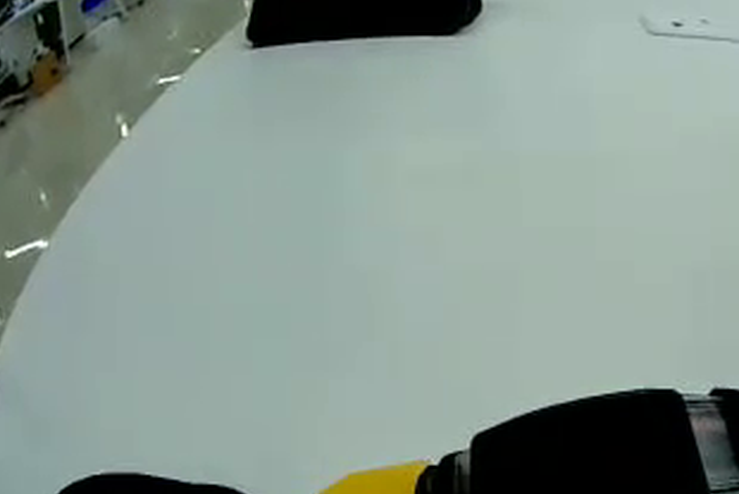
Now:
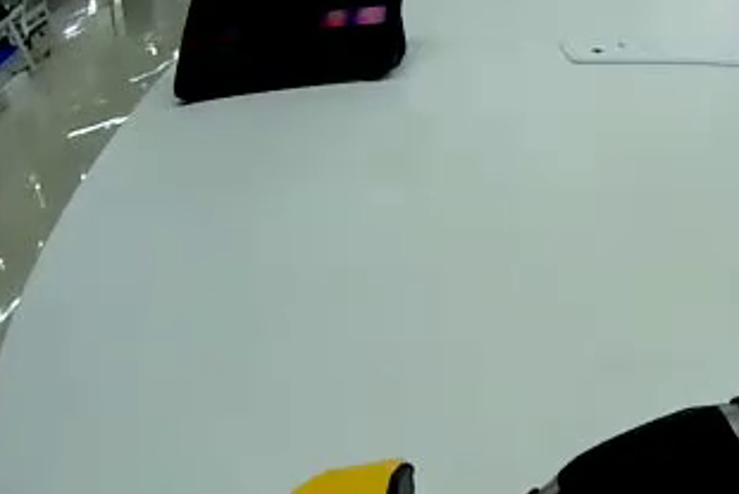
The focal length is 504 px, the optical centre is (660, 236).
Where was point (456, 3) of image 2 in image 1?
out of view
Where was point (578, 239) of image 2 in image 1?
[615, 203]
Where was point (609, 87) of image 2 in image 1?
[681, 60]
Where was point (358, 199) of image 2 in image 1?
[403, 143]
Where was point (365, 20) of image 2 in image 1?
out of view
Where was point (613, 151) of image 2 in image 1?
[672, 121]
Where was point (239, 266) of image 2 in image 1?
[276, 195]
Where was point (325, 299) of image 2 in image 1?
[348, 233]
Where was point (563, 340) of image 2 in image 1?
[576, 301]
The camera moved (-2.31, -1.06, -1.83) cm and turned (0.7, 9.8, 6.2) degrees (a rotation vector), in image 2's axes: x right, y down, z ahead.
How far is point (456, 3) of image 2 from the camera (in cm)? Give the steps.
Same point in image 1: out of view, so can't triangulate
Depth ≈ 55.2 cm
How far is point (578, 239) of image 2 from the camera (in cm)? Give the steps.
Same point in image 1: (615, 203)
Lens distortion: small
Corrected for the turn = (615, 203) rotated by (-0.7, -9.8, -6.2) degrees = (523, 218)
Shift in x = 523 - 578 = -55 px
Pixels from centre = 523 - 660 = -137 px
Depth = (focal length * move right - pixels from centre * move ahead) / shift = (504 * (-2.31) - (-137) * (-1.83)) / (-55) = (-1164.24 - 250.71) / (-55) = -1414.95 / (-55) = 25.7 cm
